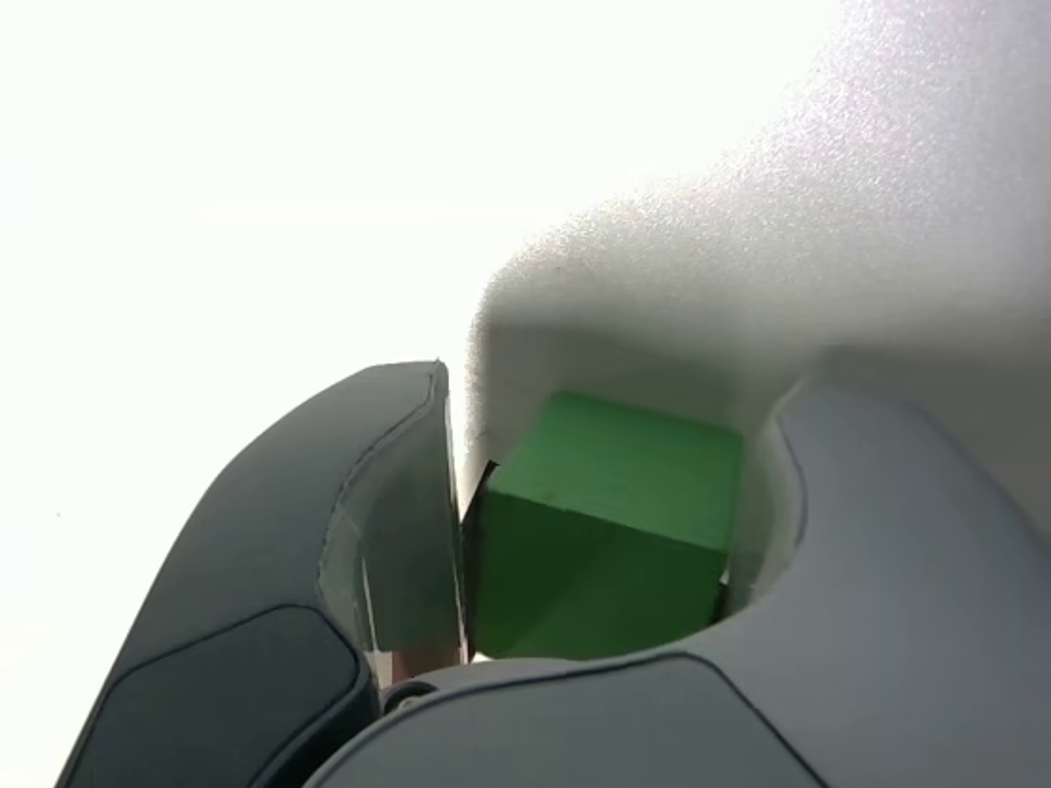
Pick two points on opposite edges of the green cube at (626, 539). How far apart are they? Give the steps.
Actual span ≈ 3.9 cm
Opposite edges: (478, 516), (725, 556)
Span in the image = √((725 - 478)² + (556 - 516)²) = 250 px
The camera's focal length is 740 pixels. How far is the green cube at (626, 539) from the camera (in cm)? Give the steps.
Depth = focal length × actual span / span in the image = 740 × 3.9 / 250 = 11.5 cm
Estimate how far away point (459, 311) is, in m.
0.157
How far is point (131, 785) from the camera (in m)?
0.061
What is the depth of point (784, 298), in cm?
13.0
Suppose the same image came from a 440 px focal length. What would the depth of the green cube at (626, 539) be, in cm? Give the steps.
Depth = focal length × actual span / span in the image = 440 × 3.9 / 250 = 6.9 cm
